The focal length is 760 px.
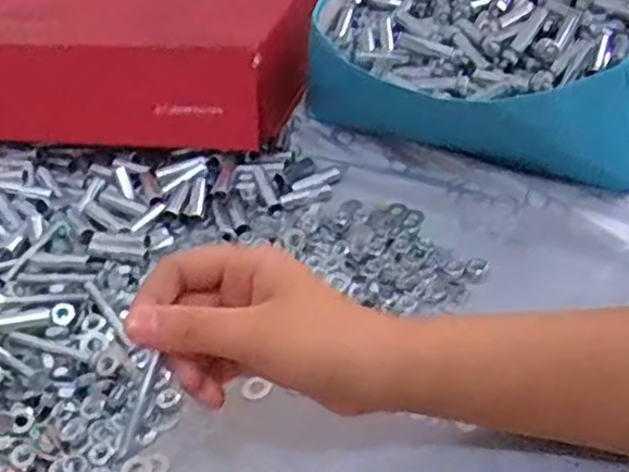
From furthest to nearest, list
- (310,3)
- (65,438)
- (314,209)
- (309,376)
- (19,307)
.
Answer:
(310,3)
(314,209)
(19,307)
(65,438)
(309,376)

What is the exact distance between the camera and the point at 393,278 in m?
0.48

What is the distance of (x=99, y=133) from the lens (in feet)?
2.08

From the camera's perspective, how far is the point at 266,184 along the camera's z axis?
576mm

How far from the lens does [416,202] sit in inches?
21.54

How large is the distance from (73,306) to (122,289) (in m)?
0.03

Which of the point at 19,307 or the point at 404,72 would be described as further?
the point at 404,72

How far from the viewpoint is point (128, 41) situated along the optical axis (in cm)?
59.6

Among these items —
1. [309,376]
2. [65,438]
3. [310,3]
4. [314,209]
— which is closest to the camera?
[309,376]

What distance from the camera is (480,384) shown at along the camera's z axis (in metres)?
0.33

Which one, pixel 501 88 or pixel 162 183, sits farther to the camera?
pixel 162 183

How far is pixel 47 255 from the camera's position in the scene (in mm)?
514

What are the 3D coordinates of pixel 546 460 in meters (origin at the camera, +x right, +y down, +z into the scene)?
(0.115, 0.111, 0.369)

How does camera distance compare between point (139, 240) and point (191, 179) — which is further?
point (191, 179)

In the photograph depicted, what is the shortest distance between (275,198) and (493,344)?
26.6 centimetres

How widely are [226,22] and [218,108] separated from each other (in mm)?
68

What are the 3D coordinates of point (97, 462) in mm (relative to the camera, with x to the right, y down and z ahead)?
(-113, 118, 405)

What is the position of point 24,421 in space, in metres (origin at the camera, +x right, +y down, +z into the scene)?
(-0.158, 0.101, 0.426)

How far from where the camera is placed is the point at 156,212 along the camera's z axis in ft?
1.83

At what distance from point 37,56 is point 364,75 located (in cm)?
26.1

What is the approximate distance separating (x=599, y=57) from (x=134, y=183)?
36.4 cm

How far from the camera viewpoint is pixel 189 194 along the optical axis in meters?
0.57

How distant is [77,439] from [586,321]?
0.27 metres
